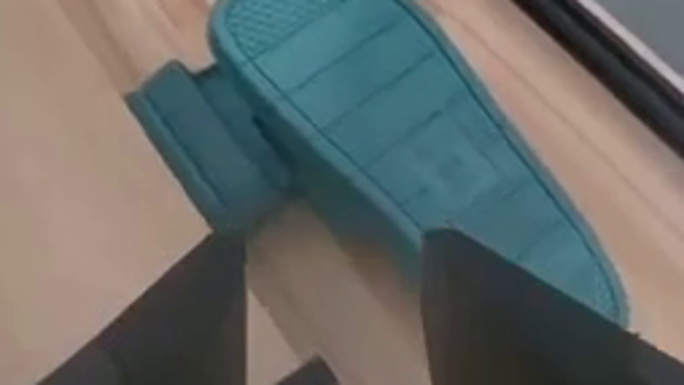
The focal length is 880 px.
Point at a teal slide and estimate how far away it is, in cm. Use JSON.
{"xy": [356, 117], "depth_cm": 42.6}
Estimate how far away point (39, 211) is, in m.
0.339
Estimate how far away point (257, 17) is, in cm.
44.7
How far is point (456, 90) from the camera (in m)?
0.441
